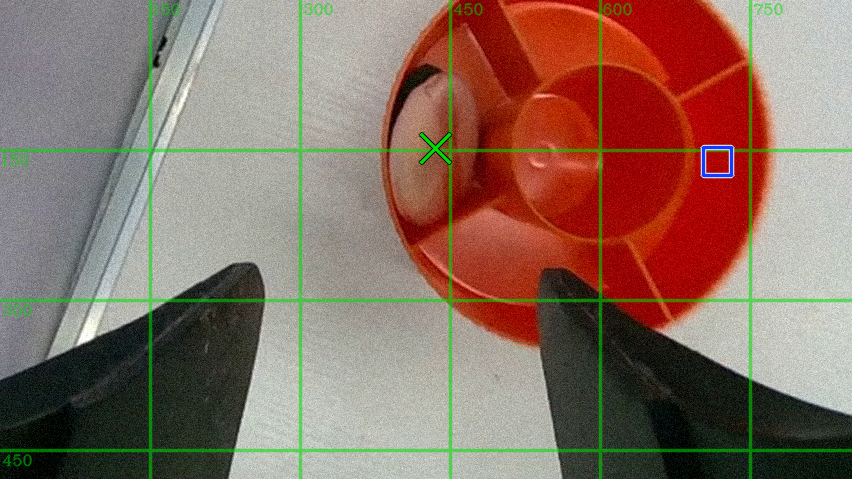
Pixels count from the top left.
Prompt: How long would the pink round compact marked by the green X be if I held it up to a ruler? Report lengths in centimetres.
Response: About 5.9 cm

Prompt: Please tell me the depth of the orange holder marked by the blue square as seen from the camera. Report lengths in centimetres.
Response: About 28.4 cm

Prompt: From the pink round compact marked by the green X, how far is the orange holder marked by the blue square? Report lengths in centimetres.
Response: About 11.6 cm

